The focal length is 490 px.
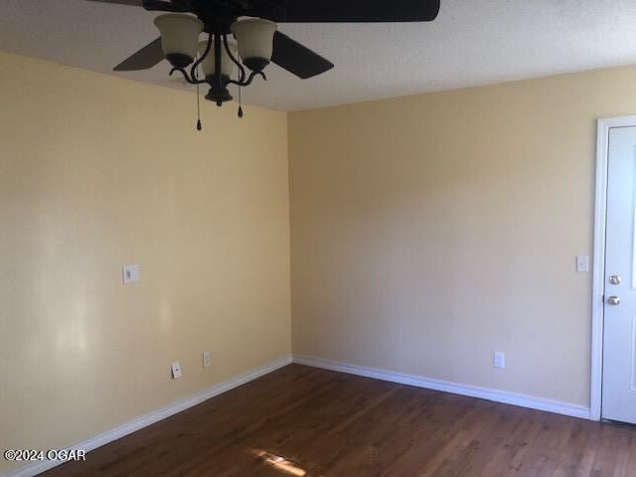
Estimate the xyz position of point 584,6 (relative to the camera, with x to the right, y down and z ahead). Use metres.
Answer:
(1.17, -1.02, 2.15)

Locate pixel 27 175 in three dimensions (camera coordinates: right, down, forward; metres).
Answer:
(-1.63, -0.35, 2.75)

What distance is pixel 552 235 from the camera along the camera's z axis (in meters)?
3.43

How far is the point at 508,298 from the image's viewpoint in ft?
11.9

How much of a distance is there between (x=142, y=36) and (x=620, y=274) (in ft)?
10.6

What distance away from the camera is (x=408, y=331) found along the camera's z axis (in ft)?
13.4

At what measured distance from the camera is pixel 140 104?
3334mm

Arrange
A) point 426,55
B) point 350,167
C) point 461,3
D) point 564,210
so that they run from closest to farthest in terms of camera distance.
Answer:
point 461,3 < point 426,55 < point 564,210 < point 350,167

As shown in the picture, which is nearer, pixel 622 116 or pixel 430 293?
pixel 622 116

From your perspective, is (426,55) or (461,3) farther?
(426,55)

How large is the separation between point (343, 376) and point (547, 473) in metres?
1.96

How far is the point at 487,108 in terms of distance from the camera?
3.62 meters

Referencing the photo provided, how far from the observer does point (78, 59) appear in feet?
9.18

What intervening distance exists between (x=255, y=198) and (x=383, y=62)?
1820mm

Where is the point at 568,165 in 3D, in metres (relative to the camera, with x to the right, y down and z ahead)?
(1.72, -0.50, 3.35)

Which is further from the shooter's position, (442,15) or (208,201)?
(208,201)

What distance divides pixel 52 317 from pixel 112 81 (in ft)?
5.00

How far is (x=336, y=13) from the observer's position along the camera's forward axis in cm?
152

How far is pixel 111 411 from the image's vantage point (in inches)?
127

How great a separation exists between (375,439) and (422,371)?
1.03 metres

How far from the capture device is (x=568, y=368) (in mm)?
3426

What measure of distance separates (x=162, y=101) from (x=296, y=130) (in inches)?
57.0

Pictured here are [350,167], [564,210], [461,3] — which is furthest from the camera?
[350,167]
